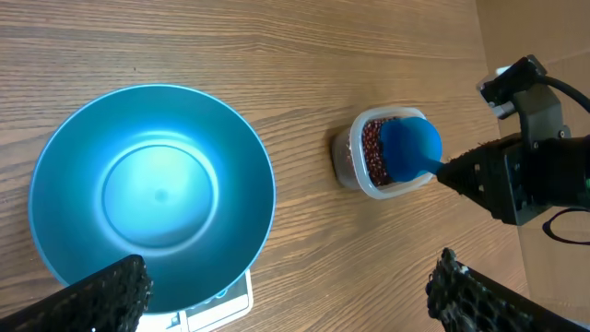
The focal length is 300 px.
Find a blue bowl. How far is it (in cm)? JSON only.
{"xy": [152, 181], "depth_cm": 28.0}
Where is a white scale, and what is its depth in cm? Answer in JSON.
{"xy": [206, 317], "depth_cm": 30.8}
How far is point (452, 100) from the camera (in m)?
0.636
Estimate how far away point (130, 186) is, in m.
0.268
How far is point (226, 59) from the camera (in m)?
0.361
